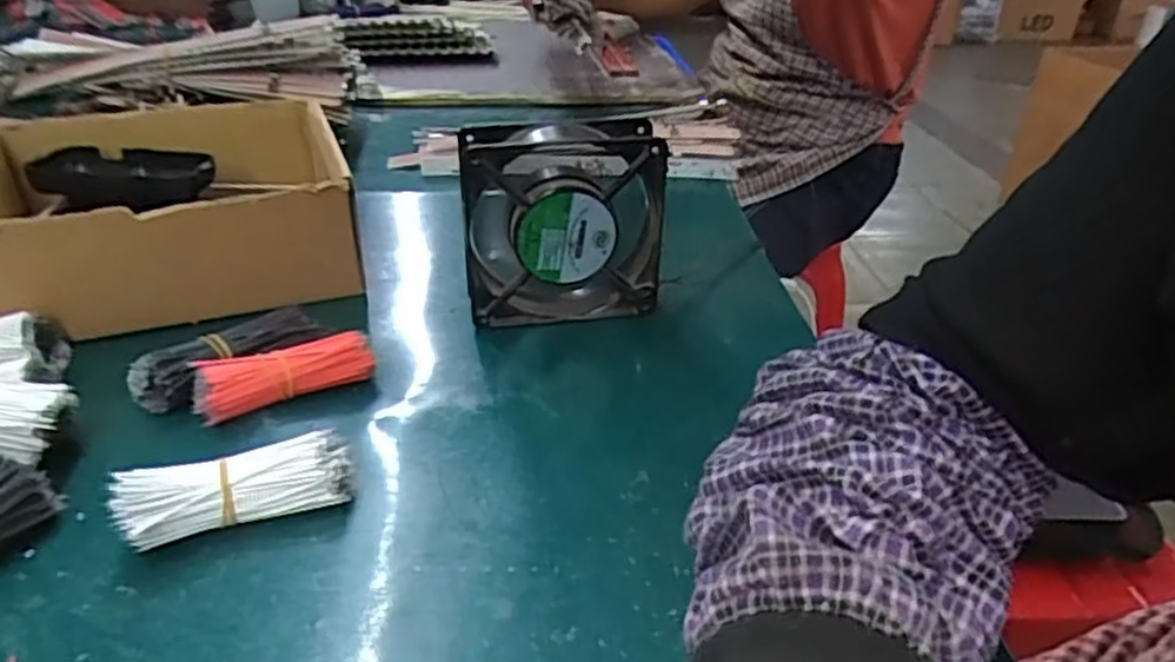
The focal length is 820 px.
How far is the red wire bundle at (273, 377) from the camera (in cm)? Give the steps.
Edges: (193, 396), (375, 358)
Actual span ≈ 10.2 cm
Span in the image = sqrt((375 - 193)^2 + (396 - 358)^2) = 186 px
Distance = focal length * actual span / span in the image = 820 * 10.2 / 186 = 45.0 cm
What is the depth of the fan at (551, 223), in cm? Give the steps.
Edges: (463, 220), (664, 220)
Actual span ≈ 12.6 cm
Span in the image = 664 - 463 = 201 px
Distance = focal length * actual span / span in the image = 820 * 12.6 / 201 = 51.4 cm
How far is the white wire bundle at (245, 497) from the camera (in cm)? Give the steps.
Edges: (110, 516), (353, 466)
Actual span ≈ 11.4 cm
Span in the image = sqrt((353 - 110)^2 + (516 - 466)^2) = 248 px
Distance = focal length * actual span / span in the image = 820 * 11.4 / 248 = 37.7 cm
